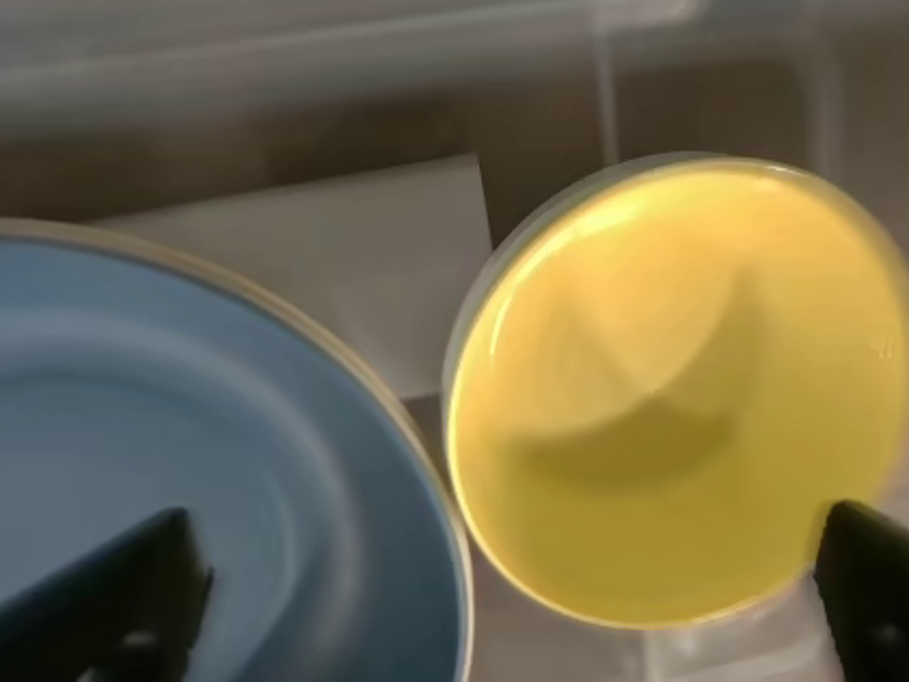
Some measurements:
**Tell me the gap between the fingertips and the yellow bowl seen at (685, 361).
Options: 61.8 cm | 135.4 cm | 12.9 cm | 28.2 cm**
12.9 cm

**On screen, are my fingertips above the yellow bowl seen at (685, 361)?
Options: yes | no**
no

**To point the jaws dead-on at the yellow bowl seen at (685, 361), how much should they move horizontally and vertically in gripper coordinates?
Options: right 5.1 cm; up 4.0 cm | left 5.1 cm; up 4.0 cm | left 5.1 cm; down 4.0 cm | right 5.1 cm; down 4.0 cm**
right 5.1 cm; down 4.0 cm

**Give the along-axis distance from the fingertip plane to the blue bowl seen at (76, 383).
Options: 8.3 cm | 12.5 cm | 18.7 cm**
8.3 cm

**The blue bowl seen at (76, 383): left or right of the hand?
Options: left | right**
left

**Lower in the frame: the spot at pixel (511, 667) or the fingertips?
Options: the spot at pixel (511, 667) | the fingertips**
the spot at pixel (511, 667)

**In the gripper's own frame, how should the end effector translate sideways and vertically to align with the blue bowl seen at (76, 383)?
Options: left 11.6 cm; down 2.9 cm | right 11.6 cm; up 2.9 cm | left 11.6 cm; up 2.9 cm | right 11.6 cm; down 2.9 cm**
left 11.6 cm; down 2.9 cm

